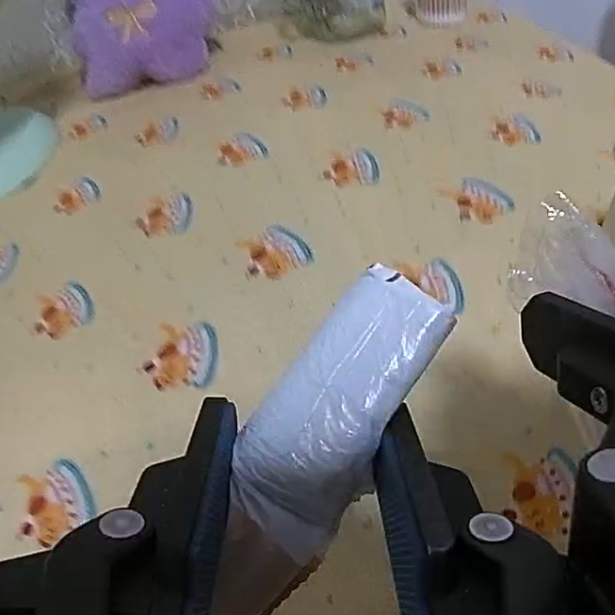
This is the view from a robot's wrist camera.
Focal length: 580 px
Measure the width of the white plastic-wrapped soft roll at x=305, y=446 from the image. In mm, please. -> Somewhere near 24 millimetres.
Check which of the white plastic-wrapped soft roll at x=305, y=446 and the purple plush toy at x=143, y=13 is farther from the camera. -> The purple plush toy is the farther one.
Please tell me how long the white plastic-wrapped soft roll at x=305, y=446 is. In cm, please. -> It's about 5.7 centimetres long.
